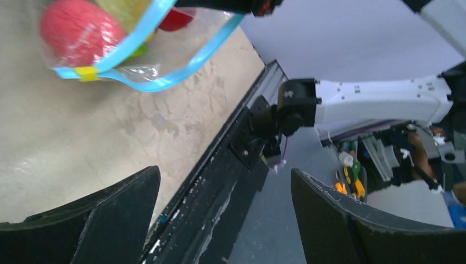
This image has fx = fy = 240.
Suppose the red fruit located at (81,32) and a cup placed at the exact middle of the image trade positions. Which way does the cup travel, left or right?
left
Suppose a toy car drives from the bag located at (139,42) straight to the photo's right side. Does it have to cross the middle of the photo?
yes
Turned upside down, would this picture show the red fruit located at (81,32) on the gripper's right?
yes
